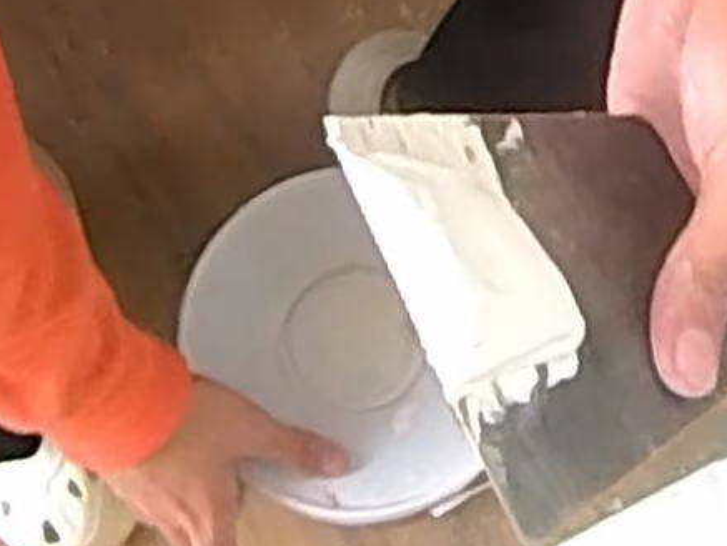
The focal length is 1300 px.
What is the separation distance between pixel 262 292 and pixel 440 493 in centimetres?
13.2

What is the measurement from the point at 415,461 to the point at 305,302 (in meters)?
0.096

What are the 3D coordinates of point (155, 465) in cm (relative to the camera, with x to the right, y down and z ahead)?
(-8.9, 8.2, 56.5)

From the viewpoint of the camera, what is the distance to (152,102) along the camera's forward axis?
88.1 centimetres

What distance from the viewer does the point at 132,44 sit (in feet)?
2.894

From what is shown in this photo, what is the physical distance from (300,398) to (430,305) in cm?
33.6

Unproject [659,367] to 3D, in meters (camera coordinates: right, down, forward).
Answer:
(0.074, 0.023, 0.322)

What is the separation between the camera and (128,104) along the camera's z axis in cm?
87.7

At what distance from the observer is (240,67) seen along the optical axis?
90.1cm

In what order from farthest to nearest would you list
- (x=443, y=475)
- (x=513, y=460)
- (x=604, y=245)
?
(x=443, y=475) > (x=604, y=245) > (x=513, y=460)

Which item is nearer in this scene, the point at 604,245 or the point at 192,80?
the point at 604,245

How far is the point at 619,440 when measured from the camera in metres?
0.312

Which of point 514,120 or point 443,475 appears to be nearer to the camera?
point 514,120

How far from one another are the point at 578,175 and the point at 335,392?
1.028 feet

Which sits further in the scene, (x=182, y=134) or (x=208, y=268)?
(x=182, y=134)

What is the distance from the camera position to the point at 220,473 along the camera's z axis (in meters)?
0.573

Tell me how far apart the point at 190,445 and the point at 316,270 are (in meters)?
0.130

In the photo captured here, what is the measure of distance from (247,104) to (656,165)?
1.885 ft

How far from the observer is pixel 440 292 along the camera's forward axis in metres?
0.301

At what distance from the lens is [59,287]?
47.9 centimetres

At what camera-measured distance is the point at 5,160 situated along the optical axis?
437 mm

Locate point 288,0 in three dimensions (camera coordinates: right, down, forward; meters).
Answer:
(-0.053, -0.191, 0.911)

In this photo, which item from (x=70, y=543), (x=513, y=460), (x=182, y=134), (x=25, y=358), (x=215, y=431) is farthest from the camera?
(x=182, y=134)
